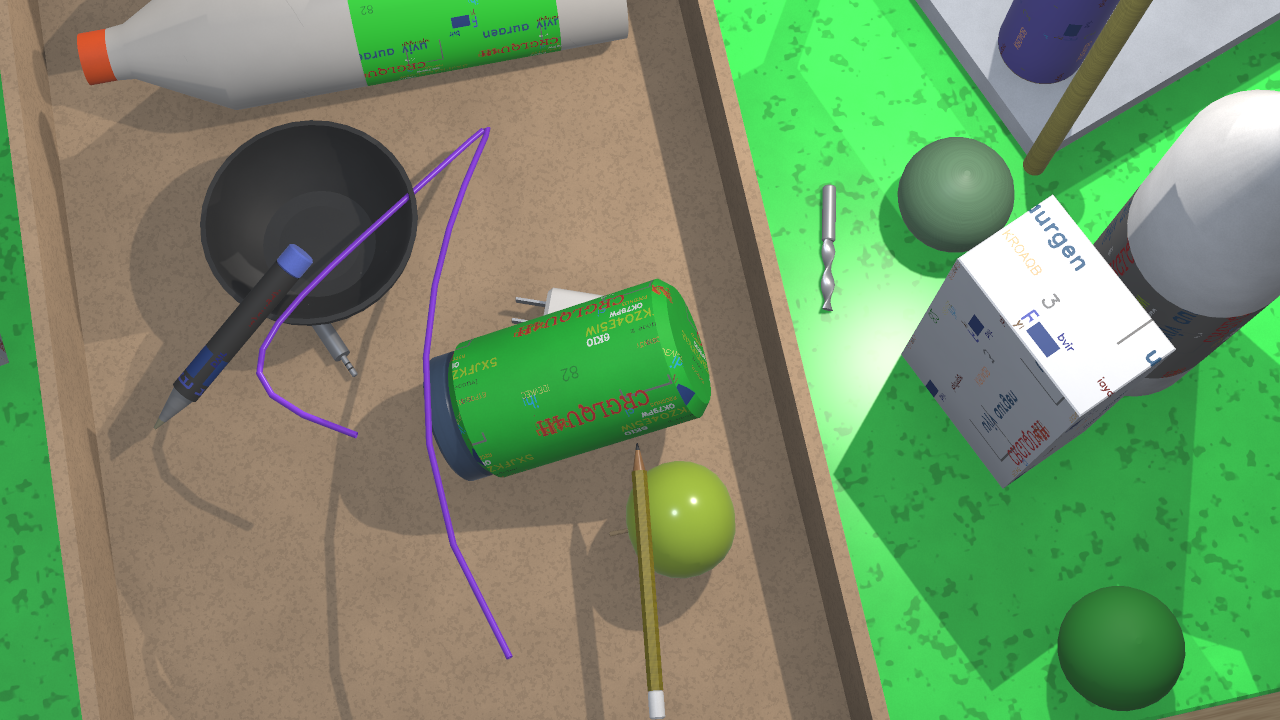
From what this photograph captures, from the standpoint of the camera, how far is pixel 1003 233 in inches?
34.59

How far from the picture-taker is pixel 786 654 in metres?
0.988

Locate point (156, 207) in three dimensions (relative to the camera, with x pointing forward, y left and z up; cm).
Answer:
(105.1, 28.5, 9.0)

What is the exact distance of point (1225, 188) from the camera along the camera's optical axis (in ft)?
2.621

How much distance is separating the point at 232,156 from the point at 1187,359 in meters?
0.541

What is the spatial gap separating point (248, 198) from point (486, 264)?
14.2cm

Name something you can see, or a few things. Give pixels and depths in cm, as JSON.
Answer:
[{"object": "ball", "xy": [1121, 648], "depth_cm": 93.0}, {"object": "pencil", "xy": [647, 588], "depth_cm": 93.5}]

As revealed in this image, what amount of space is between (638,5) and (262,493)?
37.2 centimetres

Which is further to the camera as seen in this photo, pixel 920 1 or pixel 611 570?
pixel 920 1

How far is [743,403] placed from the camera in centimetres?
102.6

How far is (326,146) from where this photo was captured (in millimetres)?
1033

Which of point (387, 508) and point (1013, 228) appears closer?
point (1013, 228)

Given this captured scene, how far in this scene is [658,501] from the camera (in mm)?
948

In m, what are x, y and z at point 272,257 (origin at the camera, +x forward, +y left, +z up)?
(1.036, 0.214, 0.060)

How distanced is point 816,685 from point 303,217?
1.309 feet

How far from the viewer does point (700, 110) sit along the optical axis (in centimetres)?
107.5

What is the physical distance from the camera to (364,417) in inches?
40.12
